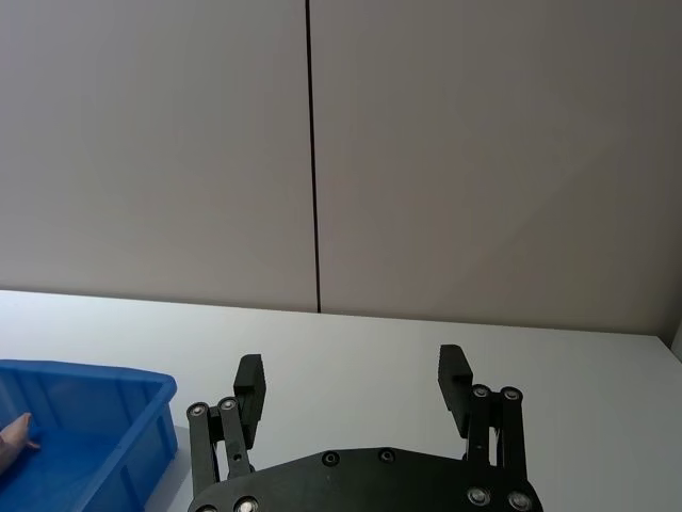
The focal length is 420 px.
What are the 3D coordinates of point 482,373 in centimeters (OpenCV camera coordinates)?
(15.1, 12.4, 44.1)

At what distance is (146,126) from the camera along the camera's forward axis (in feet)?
1.63

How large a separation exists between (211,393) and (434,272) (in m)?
0.29

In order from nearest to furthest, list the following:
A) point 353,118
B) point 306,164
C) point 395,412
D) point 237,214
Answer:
point 395,412 → point 353,118 → point 306,164 → point 237,214

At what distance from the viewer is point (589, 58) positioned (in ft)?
1.29

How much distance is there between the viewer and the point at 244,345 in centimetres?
49.9

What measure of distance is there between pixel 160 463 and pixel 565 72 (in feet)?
1.65

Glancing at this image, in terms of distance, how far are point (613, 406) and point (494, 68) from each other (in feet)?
1.13

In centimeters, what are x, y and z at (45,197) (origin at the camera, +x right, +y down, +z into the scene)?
(-39.7, -7.9, 56.2)

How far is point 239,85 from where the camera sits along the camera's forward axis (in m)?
0.46

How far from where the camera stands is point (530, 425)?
37.7cm

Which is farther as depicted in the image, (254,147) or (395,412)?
(254,147)

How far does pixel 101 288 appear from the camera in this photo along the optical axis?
607 mm

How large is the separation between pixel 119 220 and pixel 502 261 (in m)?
0.49

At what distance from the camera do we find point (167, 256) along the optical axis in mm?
569

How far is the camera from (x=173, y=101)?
0.48m

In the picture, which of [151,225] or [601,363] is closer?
[601,363]

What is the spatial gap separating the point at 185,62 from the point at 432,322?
0.42 metres

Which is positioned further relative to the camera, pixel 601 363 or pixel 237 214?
pixel 237 214

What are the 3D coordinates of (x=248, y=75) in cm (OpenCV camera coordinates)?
(-9.9, -19.7, 45.5)

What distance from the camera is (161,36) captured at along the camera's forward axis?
0.45m

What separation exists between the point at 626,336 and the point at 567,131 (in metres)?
0.25

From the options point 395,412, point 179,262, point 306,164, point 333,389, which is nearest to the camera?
point 395,412
